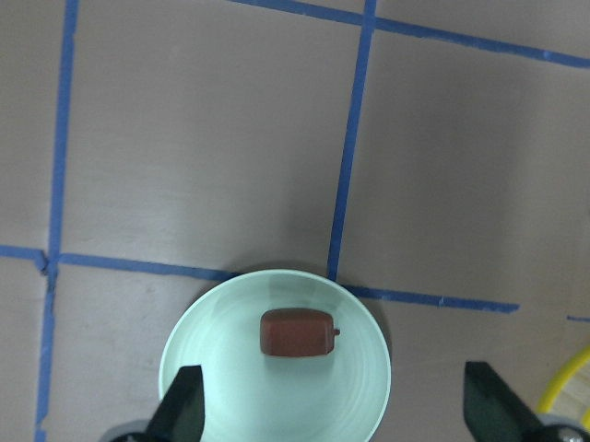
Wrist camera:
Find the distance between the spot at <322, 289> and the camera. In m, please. It's roughly 0.41 m from the lens.
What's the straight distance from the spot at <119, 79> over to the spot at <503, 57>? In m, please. Straight line: 0.36 m.
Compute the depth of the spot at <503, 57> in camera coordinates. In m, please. Around 0.42 m.
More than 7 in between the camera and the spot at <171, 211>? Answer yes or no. Yes.
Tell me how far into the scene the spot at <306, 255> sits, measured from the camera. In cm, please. Roughly 42 cm from the viewpoint.
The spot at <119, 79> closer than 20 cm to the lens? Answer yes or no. No.
